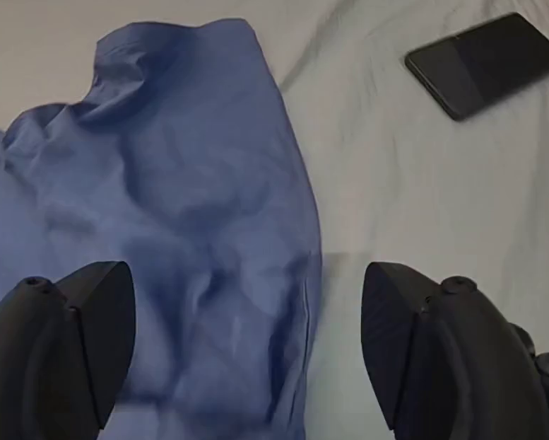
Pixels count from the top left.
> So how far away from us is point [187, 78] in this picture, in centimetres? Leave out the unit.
29.2
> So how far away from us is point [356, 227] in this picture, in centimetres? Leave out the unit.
25.5
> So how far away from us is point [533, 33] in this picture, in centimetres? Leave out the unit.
31.7
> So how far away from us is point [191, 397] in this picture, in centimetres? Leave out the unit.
21.1
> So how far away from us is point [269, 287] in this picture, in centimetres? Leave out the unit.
23.3
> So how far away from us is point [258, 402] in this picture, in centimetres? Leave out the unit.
21.0
